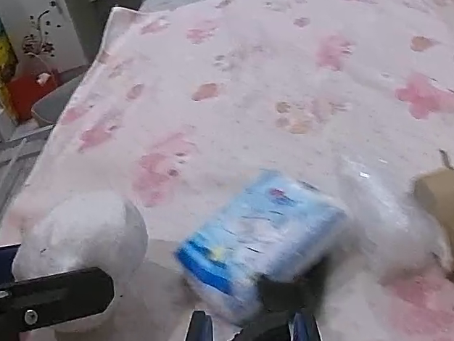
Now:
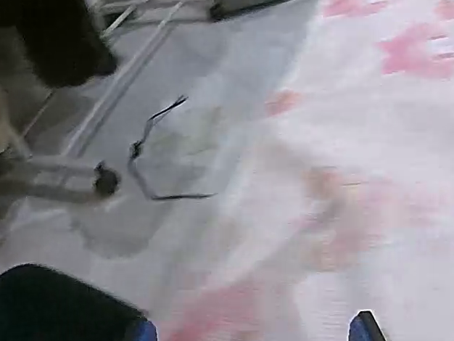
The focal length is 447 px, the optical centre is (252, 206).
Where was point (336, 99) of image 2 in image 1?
[45, 178]
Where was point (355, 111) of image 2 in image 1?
[52, 181]
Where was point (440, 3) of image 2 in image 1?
[132, 88]
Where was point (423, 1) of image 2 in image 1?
[122, 91]
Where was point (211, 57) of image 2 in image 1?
hidden
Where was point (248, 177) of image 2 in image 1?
out of view
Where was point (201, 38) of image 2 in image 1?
hidden
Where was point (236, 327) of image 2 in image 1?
out of view
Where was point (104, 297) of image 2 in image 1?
out of view
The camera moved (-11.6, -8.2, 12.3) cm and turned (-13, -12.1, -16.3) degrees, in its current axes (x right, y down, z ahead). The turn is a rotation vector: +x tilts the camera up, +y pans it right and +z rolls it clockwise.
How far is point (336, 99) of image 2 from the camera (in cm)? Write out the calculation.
Match in image 1: (45, 178)
Lens distortion: too large to triangulate
Depth by eye ≈ 22.3 cm
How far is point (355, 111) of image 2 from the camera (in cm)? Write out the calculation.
Match in image 1: (52, 181)
Lens distortion: too large to triangulate
Depth by eye ≈ 21.2 cm
